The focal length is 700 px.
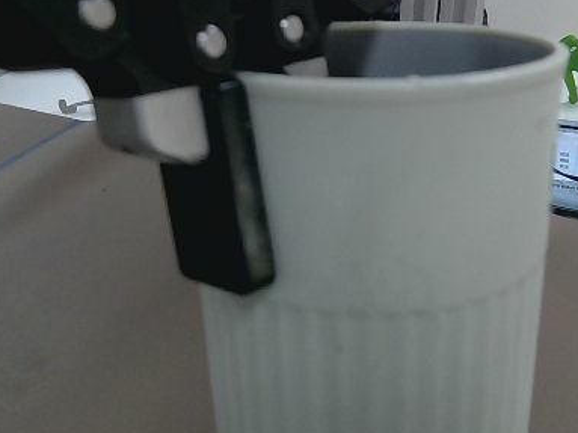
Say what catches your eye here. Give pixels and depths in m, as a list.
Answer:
- cup [373,314]: 0.139 m

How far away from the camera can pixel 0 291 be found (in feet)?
1.739

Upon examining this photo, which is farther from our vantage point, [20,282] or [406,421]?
[20,282]

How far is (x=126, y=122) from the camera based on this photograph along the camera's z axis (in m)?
0.129

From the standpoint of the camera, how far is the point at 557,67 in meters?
0.136

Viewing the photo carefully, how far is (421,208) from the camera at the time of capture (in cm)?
13.3

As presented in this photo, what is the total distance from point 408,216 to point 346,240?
0.042ft

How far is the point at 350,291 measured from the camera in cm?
13.8

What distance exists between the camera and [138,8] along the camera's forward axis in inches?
4.96

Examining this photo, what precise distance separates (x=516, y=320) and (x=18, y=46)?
115 millimetres

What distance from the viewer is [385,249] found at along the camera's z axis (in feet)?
0.447

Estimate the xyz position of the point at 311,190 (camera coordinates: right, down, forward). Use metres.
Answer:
(0.004, -0.005, 0.134)

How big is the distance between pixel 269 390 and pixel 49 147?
0.632 meters

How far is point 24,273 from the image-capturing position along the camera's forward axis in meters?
0.547

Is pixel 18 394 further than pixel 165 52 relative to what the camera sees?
Yes

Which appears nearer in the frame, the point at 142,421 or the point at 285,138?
the point at 285,138

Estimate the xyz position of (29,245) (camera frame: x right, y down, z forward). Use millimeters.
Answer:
(-209, 22, 581)

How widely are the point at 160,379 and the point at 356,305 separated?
33.7 centimetres
